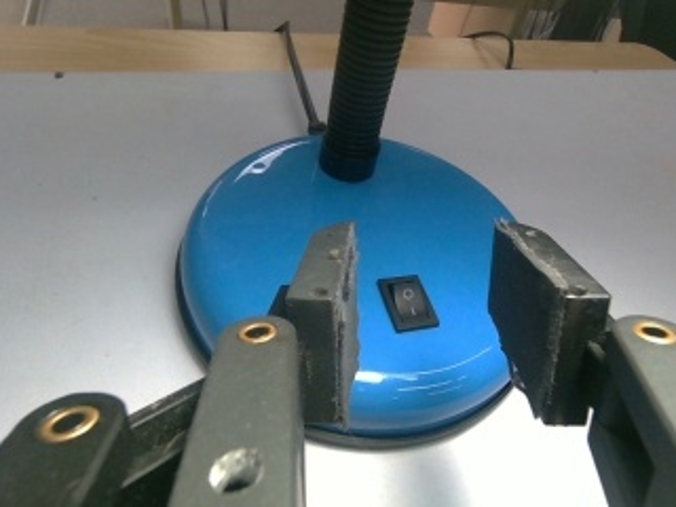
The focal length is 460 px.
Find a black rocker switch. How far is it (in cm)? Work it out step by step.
Pixel: (406, 305)
Endpoints: (400, 277), (417, 328)
Size in the image = √((417 − 400)² + (328 − 277)²) = 54 px
True size ≈ 1.8 cm
Depth = focal length × true size ÷ size in the image = 460 × 1.8 ÷ 54 = 15.3 cm
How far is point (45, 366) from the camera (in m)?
0.141
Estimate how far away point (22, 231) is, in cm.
17.4
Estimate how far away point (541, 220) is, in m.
0.240
